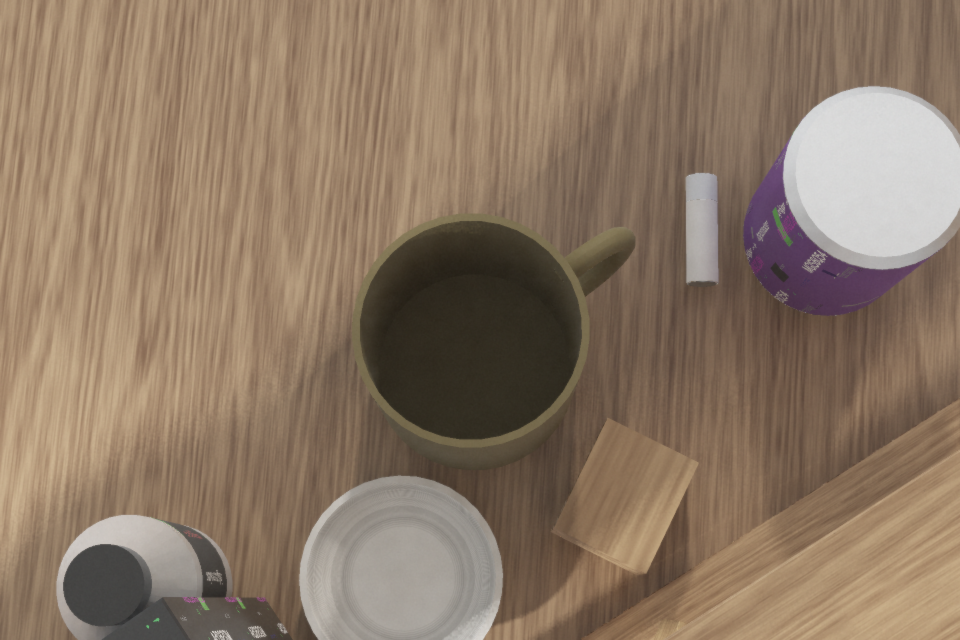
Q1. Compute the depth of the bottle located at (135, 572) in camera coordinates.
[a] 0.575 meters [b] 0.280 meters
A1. a

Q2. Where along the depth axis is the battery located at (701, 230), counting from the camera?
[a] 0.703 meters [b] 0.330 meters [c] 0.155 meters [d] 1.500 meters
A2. a

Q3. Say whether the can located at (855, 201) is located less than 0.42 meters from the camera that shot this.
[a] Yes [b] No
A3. b

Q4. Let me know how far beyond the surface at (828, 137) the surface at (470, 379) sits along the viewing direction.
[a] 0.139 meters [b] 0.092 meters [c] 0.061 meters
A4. b

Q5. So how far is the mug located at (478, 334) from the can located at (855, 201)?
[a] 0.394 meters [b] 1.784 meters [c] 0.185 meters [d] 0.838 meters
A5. c

